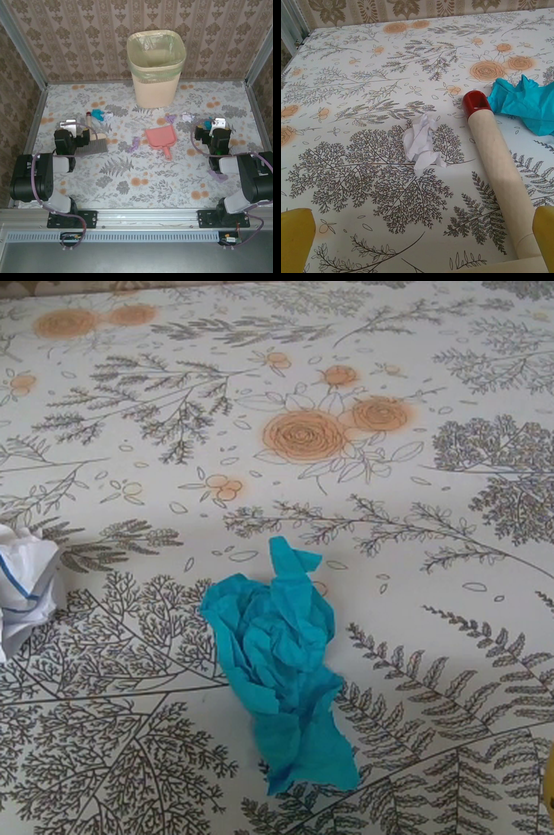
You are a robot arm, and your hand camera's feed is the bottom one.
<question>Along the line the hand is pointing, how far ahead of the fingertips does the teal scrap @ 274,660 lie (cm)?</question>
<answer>6.9 cm</answer>
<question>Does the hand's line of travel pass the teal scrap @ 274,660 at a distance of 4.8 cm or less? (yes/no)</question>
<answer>Yes</answer>
